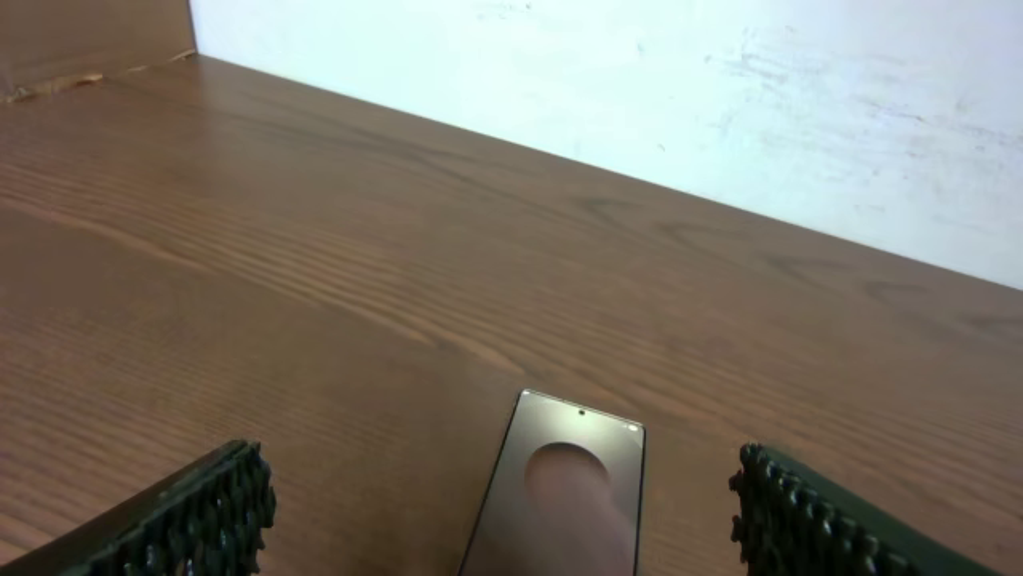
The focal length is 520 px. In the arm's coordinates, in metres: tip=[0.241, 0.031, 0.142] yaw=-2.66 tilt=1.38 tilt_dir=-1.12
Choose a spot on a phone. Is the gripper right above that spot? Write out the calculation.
Phone: pixel (555, 528)
Going straight down, the gripper lands: below the image
Error right in the image ≈ 0.051 m
Error up in the image ≈ 0.073 m
Image right, in the arm's axes = (cos(yaw), sin(yaw)) = (cos(-2.66), sin(-2.66)) = (-0.886, -0.463)
Image up, in the arm's axes = (-sin(yaw), cos(yaw)) = (0.463, -0.886)
Move = error right × image right + error up × image up = 0.051 × (-0.886, -0.463) + 0.073 × (0.463, -0.886) = (-0.011, -0.088) m
Goal = tip + move = (0.241, 0.031) + (-0.011, -0.088) = (0.230, -0.057) m
Length of the move = √((-0.011)² + (-0.088)²) = 0.089 m
Lined up (within 0.02 m)? 0.089 ≥ 0.02, so no
